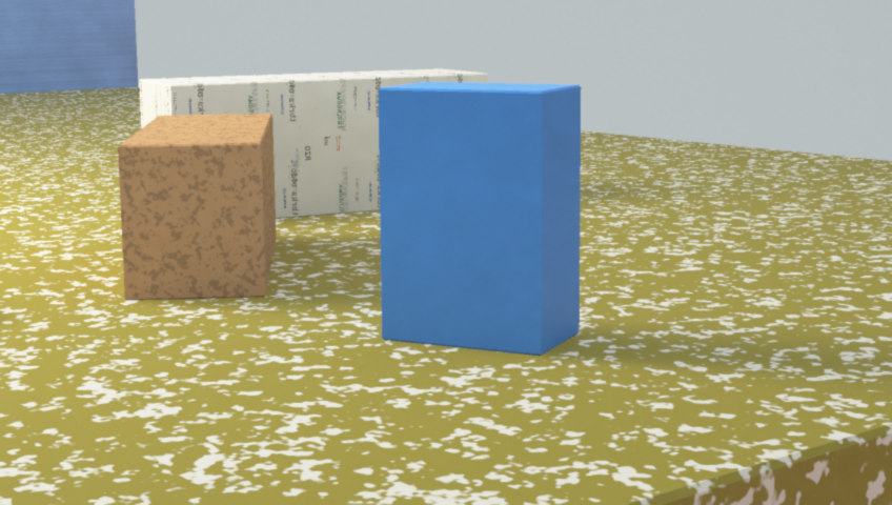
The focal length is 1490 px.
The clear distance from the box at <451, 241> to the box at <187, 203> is 8.5 cm.
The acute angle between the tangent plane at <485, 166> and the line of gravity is 0°.
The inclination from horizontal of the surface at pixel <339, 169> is 90°.
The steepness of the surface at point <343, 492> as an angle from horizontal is 0°.
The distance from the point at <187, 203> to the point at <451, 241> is 14.6 cm.
